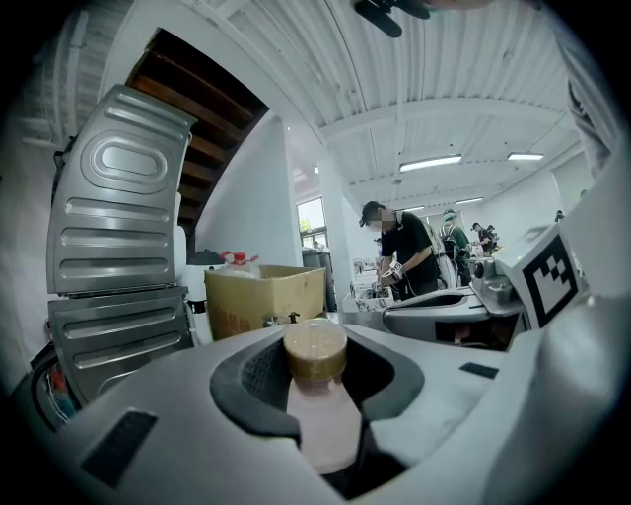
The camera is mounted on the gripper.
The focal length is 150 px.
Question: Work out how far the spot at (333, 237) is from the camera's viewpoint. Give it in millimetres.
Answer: 1912 millimetres.

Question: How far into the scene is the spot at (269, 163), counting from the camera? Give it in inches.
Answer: I'd estimate 50.8 inches.

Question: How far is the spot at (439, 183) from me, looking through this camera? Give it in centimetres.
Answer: Roughly 337.3 centimetres.

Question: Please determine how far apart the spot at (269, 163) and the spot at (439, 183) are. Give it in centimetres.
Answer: ~470.6 centimetres

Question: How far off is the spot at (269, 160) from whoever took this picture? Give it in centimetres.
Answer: Estimated at 129.0 centimetres.

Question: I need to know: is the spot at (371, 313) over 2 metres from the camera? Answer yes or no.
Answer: no

